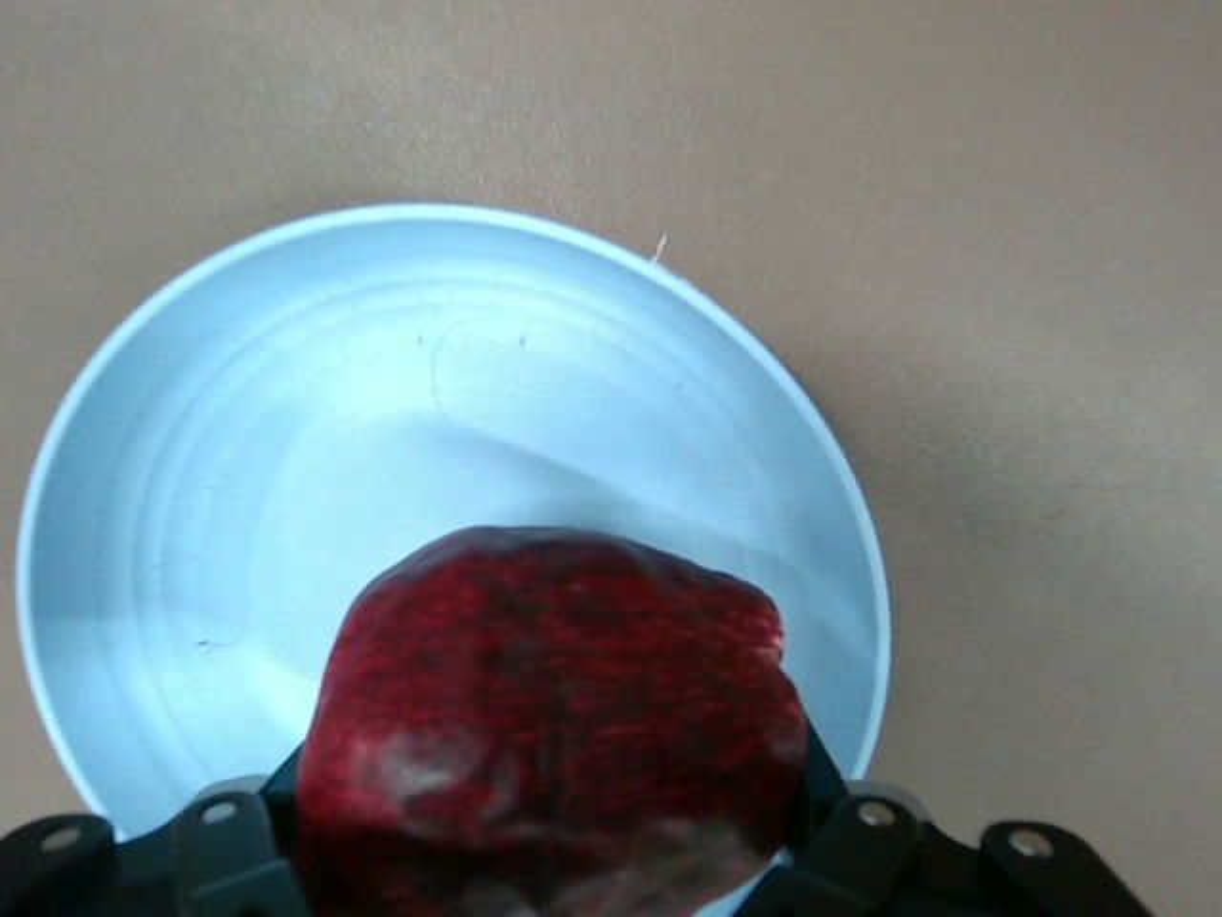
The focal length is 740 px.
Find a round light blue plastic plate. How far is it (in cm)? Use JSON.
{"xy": [287, 440], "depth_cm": 17.4}
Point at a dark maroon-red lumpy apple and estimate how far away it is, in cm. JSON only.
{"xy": [556, 736], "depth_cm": 10.9}
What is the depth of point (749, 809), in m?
0.11
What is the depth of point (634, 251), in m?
0.17
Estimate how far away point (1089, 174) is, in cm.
16.5
